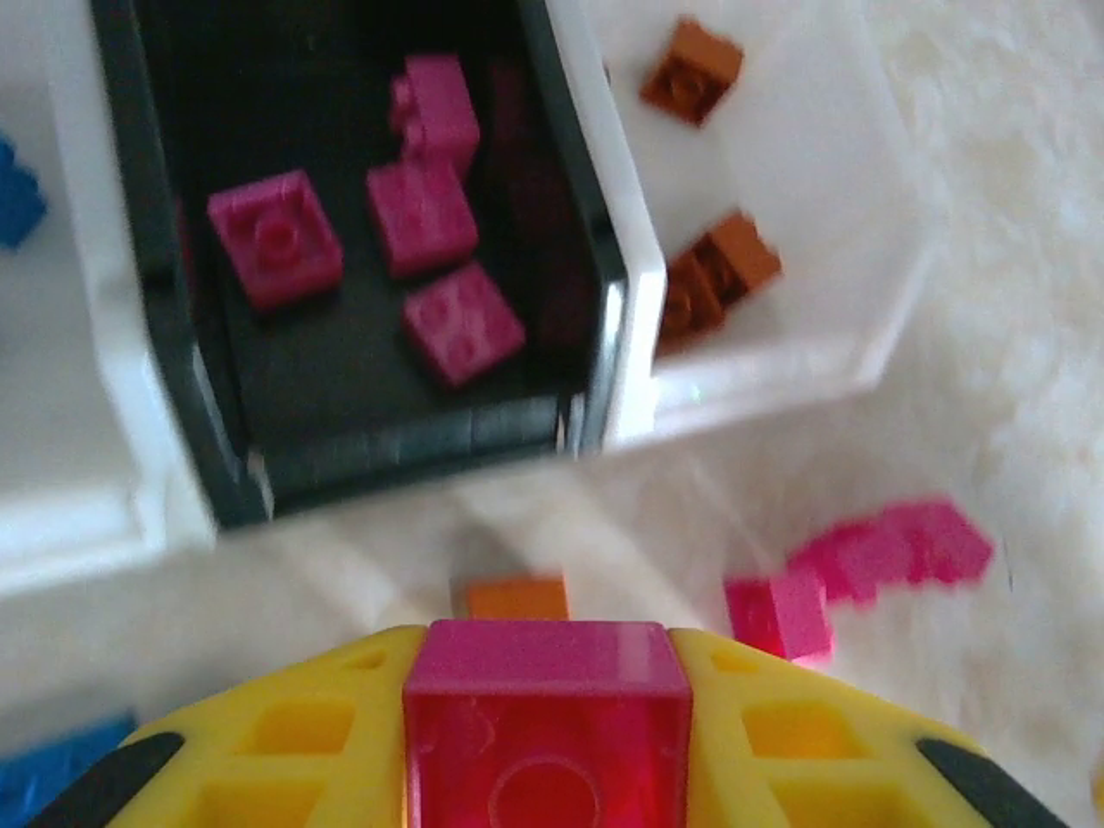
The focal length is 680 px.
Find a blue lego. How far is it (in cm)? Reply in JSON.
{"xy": [37, 775], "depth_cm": 17.4}
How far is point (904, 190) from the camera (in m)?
0.228
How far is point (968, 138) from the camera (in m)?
0.360
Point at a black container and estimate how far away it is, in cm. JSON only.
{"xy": [307, 406], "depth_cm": 23.0}
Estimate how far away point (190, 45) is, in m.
0.228
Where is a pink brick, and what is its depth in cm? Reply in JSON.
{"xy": [269, 223], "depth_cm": 21.6}
